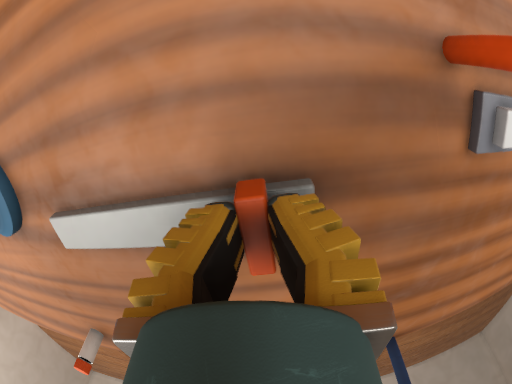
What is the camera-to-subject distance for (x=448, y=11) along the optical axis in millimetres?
84

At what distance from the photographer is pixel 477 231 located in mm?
171

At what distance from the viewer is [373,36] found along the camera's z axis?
0.332 feet

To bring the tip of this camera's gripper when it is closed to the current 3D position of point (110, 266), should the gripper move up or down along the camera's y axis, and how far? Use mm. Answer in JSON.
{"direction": "down", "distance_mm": 50}

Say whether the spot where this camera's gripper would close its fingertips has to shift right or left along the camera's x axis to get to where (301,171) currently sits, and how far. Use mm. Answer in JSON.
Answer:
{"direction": "right", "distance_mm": 28}

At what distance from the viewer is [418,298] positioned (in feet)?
0.714

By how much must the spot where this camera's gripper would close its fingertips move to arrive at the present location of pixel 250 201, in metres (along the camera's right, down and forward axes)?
(-0.002, -0.017, -0.005)

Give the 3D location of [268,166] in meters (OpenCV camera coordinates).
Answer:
(0.008, -0.015, 0.141)

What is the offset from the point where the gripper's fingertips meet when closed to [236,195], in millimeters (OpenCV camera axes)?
(-9, -20, -1)

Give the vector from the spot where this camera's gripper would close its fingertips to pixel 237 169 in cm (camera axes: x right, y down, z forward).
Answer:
(-1.1, -3.5, 2.5)

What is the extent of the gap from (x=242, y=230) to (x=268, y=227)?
1.3 centimetres

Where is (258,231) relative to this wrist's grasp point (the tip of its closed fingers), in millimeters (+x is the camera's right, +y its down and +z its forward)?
(2, -2, 3)

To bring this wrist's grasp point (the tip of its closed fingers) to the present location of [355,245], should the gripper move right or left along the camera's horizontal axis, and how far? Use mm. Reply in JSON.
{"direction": "right", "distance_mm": 36}

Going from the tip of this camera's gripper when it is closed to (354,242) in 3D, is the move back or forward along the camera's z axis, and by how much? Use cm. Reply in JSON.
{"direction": "back", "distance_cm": 4.0}

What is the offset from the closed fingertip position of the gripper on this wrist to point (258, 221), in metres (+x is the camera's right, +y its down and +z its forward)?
(0.002, -0.007, 0.000)

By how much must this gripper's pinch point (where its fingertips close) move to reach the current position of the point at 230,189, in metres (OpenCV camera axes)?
(-0.015, -0.023, 0.028)

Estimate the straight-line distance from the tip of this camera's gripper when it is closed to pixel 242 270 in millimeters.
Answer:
80

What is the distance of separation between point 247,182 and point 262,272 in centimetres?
5.4

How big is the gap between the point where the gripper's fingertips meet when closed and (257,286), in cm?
9.8

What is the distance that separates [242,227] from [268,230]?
1.3 centimetres
